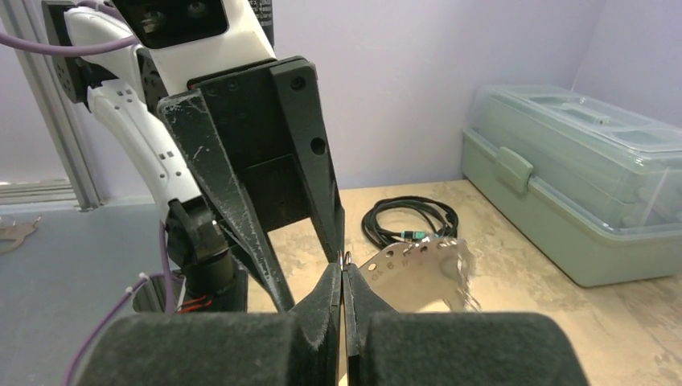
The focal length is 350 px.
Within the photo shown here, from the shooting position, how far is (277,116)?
0.179 m

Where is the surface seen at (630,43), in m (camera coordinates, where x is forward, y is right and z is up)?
(0.663, 0.545, 0.297)

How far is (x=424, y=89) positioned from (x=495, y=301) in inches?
17.44

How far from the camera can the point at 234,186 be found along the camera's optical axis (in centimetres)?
17.1

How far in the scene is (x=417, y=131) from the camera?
2.540ft

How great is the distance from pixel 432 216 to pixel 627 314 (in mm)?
324

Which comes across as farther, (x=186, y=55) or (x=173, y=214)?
(x=173, y=214)

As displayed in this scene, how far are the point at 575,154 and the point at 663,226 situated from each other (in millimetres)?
143

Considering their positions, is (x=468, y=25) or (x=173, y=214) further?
(x=468, y=25)

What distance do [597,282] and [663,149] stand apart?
204 mm

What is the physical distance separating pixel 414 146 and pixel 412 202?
156 millimetres

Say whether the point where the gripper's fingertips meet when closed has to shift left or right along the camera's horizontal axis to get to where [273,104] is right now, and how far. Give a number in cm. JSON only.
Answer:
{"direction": "left", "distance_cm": 3.6}

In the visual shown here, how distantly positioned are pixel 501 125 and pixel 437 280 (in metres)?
0.595

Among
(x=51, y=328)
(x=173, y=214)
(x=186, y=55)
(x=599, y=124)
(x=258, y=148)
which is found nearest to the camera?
(x=186, y=55)

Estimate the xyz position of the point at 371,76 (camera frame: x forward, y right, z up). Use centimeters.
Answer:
(69.4, 4.7, 24.1)

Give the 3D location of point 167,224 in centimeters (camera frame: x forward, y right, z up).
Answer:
(42.4, -22.0, -3.3)

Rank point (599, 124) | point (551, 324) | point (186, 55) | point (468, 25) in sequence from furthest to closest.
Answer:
point (468, 25) > point (599, 124) > point (186, 55) > point (551, 324)

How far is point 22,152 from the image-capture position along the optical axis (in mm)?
689

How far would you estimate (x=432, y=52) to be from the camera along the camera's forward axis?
2.281 ft

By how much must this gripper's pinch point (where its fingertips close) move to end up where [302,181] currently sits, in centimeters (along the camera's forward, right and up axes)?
(3.1, -2.1, 3.5)

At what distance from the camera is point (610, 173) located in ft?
1.491

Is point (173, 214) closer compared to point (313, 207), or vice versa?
point (313, 207)

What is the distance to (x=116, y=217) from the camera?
64.1 centimetres

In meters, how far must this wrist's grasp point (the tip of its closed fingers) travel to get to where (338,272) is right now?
0.021

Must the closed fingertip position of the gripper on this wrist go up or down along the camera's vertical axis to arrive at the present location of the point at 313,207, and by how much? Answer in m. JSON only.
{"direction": "up", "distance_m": 0.021}

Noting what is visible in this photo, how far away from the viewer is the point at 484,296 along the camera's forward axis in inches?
20.01

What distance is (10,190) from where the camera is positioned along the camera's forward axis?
0.704 meters
